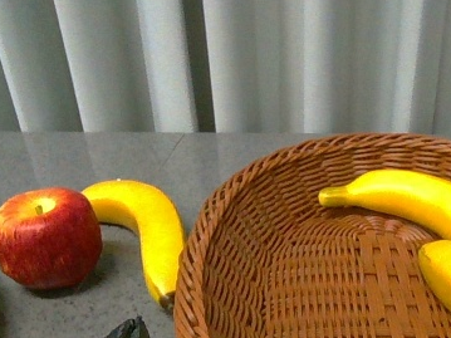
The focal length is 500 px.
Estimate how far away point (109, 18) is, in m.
0.605
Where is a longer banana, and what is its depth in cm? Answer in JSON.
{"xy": [427, 200], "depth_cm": 38.6}
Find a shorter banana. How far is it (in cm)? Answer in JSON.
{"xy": [137, 206], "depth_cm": 40.1}
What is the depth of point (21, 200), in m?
0.351
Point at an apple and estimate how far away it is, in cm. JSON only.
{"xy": [45, 229], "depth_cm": 33.4}
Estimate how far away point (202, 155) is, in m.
0.576
